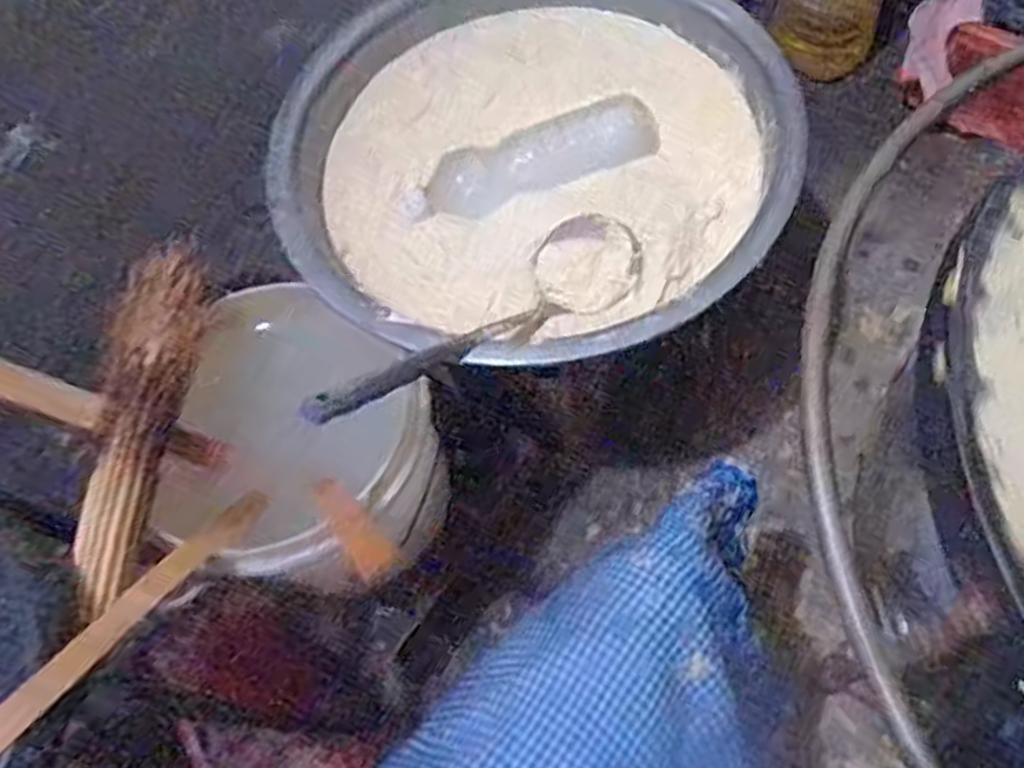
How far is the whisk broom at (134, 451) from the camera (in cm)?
69.8
